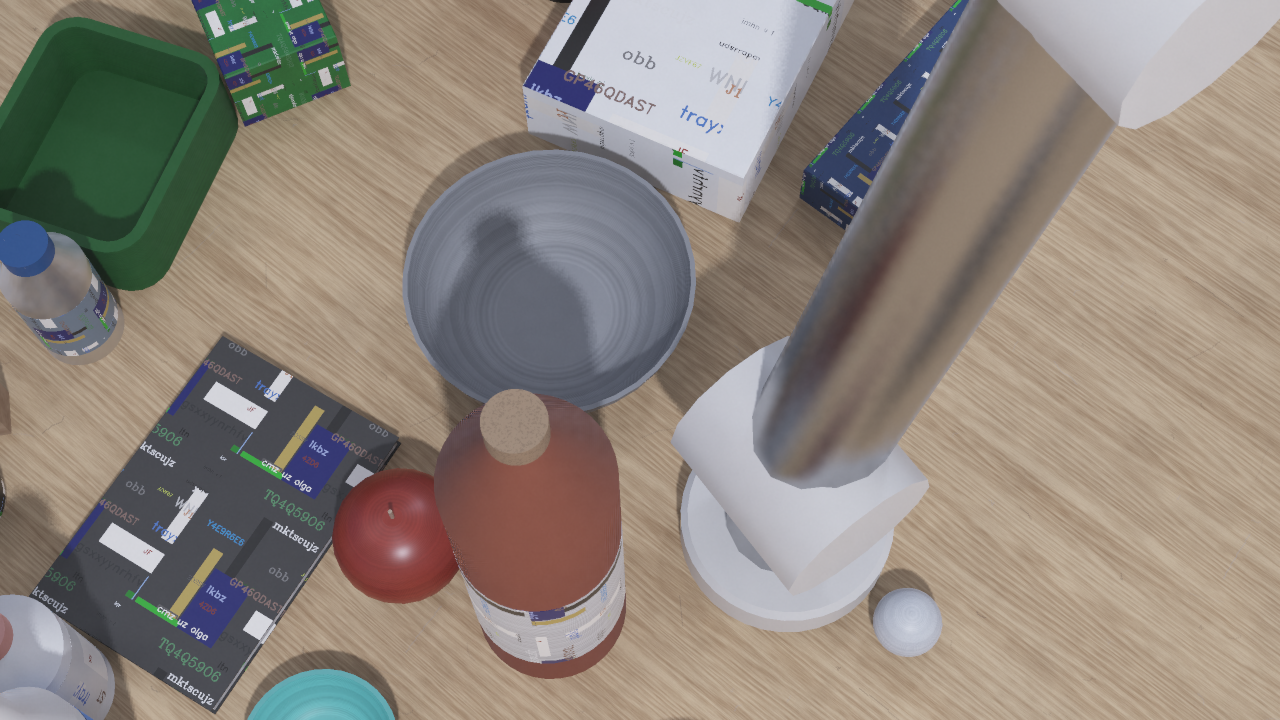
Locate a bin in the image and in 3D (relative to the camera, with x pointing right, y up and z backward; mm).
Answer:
(113, 145), at (-348, 142, -1181)

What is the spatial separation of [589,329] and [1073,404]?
0.305 m

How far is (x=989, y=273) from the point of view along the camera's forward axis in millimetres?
753

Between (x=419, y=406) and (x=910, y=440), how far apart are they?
1.000ft

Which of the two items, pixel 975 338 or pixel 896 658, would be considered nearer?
pixel 896 658

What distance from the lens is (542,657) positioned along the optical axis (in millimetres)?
994

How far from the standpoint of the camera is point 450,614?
106.0 cm

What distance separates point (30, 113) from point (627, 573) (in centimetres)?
49.0

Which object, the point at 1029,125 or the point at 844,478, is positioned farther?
the point at 844,478

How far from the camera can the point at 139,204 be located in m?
1.164

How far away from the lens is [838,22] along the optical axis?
1198 millimetres

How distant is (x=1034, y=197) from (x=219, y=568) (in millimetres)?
571

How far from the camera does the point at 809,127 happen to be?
3.890 feet

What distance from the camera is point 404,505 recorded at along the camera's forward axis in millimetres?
1011

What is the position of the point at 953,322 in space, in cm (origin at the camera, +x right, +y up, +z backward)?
(13.8, 1.6, -78.4)

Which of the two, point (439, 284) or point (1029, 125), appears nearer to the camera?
point (1029, 125)

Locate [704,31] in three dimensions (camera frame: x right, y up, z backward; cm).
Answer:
(4.1, 21.0, -114.3)

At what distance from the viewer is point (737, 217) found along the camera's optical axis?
1.152 m
